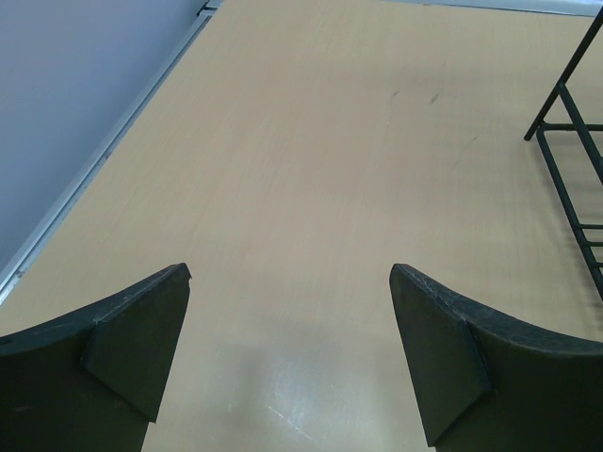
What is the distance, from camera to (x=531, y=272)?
22.4cm

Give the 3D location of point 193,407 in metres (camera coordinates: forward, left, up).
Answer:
(0.197, 0.059, -0.095)

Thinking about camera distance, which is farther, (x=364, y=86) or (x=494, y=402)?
(x=364, y=86)

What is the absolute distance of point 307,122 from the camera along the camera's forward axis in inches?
12.18

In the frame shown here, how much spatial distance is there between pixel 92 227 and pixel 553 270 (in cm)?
31.1

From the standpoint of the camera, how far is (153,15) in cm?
39.2

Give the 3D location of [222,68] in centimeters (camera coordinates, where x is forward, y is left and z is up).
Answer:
(36.0, 8.0, 16.0)

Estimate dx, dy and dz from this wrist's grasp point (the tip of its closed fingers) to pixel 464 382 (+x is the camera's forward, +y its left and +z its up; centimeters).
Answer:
(-6.6, -4.3, -1.9)

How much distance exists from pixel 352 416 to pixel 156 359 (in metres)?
0.115

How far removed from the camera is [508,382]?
0.216 feet

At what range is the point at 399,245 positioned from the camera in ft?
0.792

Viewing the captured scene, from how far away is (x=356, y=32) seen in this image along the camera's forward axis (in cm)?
37.8

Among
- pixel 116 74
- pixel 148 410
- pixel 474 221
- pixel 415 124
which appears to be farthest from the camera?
pixel 116 74

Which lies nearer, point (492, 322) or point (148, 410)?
point (492, 322)

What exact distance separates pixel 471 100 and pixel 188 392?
12.13 inches

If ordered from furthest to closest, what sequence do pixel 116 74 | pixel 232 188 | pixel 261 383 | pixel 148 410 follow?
pixel 116 74 > pixel 232 188 > pixel 261 383 > pixel 148 410

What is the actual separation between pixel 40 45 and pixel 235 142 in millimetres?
163

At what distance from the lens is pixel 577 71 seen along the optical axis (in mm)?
322

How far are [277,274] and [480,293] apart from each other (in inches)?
4.89

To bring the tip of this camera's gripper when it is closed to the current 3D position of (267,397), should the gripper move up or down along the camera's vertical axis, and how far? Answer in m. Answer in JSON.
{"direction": "down", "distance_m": 0.073}

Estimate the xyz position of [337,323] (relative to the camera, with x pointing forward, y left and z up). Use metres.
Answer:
(0.216, -0.020, -0.054)

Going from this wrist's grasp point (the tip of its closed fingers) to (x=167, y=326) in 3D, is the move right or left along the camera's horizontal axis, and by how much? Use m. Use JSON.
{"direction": "left", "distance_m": 0.042}

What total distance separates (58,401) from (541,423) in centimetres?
8.9

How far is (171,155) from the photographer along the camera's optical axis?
0.984ft

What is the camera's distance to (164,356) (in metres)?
0.125

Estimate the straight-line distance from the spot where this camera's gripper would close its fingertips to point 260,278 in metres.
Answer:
0.090

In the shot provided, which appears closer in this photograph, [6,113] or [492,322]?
[492,322]
